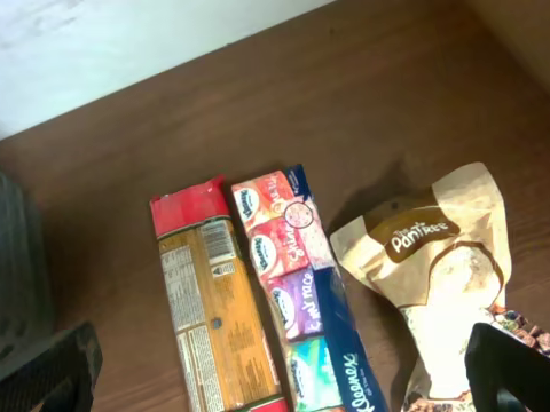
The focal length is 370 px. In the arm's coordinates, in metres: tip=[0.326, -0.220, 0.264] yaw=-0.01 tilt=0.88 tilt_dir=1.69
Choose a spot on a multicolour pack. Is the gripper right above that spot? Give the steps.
Multicolour pack: pixel (329, 372)
Going straight down, the gripper lands at: (326, 366)
Error right in the picture ≈ 0.002 m
Error up in the picture ≈ -0.004 m
Picture right, in the arm's axes = (cos(yaw), sin(yaw)) = (cos(-0.01), sin(-0.01)) = (1.000, -0.010)
Picture up, in the arm's axes = (-sin(yaw), cos(yaw)) = (0.010, 1.000)
Move = error right × picture right + error up × picture up = 0.002 × (1.000, -0.010) + (-0.004) × (0.010, 1.000) = (0.002, -0.004) m
Target = tip + move = (0.326, -0.220) + (0.002, -0.004) = (0.328, -0.224) m
Length of the move = √(0.002² + (-0.004)²) = 0.004 m
Lined up (within 0.02 m)? 0.004 < 0.02, so yes
